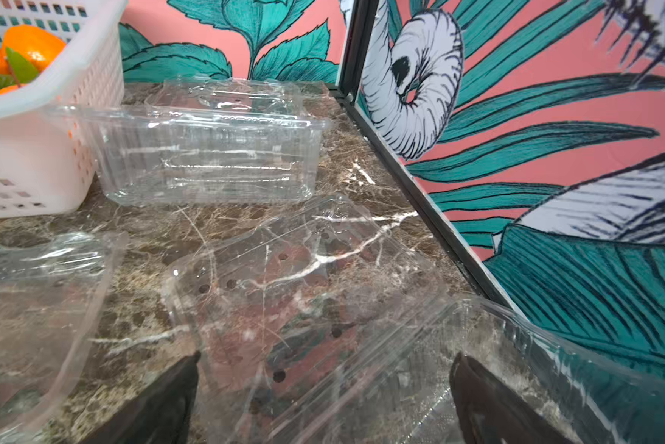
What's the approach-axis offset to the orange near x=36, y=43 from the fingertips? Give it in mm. 230 mm
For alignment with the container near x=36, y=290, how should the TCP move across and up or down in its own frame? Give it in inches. left: 7.8 in, then down: 1.1 in
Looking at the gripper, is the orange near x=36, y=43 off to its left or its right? left
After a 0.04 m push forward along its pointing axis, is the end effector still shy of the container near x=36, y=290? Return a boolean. true
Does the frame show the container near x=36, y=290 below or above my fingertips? above
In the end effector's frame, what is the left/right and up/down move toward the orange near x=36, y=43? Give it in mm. left: 283 mm, then up: 123 mm
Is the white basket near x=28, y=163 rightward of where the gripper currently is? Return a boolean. false
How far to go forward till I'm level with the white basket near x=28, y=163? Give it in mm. 95 mm
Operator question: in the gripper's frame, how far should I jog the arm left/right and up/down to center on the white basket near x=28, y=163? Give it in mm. left: 188 mm, then up: 47 mm
